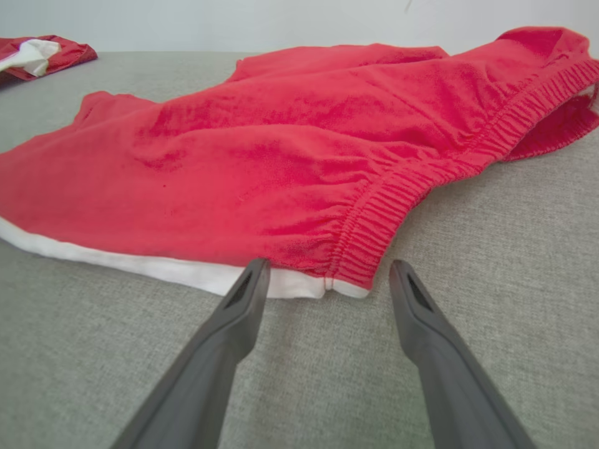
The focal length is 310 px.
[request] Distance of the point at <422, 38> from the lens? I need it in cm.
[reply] 42.4 cm
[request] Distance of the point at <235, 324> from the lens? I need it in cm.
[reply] 8.0 cm
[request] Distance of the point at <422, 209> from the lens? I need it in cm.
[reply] 14.7 cm
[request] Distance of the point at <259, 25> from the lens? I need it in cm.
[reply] 51.3 cm
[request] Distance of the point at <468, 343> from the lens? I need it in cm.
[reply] 10.7 cm
